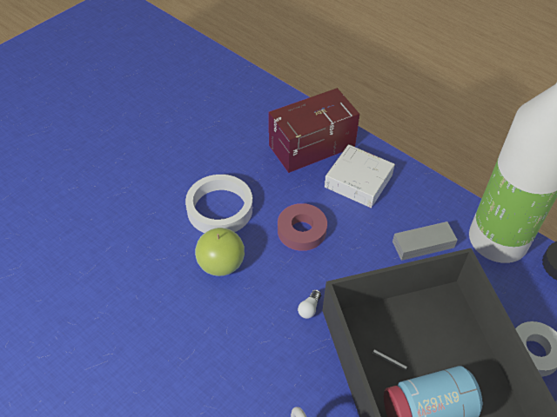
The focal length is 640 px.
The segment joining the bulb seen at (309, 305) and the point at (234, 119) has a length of 0.388 meters.
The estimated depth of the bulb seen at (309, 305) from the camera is 0.834 meters.
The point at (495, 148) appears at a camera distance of 1.891 meters.
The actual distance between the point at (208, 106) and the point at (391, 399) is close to 0.596 meters.
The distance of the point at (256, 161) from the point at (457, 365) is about 0.439 meters.
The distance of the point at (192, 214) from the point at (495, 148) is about 1.252 meters.
